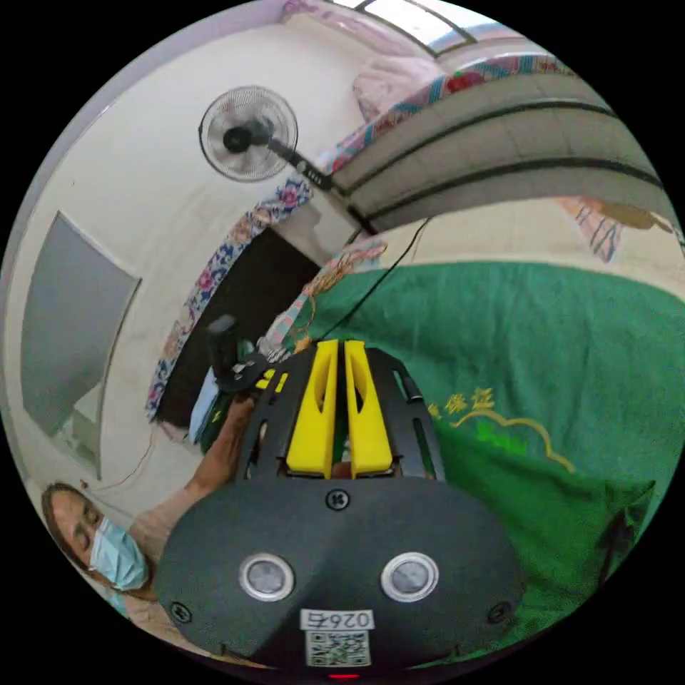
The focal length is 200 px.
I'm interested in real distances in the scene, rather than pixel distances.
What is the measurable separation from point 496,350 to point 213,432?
866mm

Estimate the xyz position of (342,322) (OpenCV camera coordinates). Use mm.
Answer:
(-9, -68, 613)

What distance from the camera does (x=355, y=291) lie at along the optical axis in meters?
0.627

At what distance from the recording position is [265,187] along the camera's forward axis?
103.1 centimetres

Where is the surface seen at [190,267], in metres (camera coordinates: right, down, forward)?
(-0.968, -0.487, 0.984)

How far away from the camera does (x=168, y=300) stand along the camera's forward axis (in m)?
0.954

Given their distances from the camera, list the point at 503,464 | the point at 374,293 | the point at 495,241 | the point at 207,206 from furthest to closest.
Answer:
the point at 207,206 → the point at 374,293 → the point at 495,241 → the point at 503,464

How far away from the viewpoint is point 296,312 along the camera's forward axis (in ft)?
3.281

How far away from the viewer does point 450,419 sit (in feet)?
0.808

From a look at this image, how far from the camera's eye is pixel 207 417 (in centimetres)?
59.3

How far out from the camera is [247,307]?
1100 millimetres

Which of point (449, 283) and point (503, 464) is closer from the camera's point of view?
point (503, 464)

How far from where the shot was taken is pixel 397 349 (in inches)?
15.73

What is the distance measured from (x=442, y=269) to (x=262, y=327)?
3.527 ft

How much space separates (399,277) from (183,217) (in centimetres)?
139.4

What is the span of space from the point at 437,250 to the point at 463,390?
353 mm

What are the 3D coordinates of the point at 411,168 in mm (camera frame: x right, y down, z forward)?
(333, -889, 749)

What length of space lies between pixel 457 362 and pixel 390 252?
1.501ft

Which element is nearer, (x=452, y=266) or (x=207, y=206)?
(x=452, y=266)

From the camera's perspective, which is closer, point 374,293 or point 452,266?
point 452,266

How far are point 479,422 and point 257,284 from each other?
3.961 ft

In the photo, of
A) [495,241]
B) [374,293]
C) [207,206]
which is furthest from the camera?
[207,206]

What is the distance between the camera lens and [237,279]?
1.026 meters
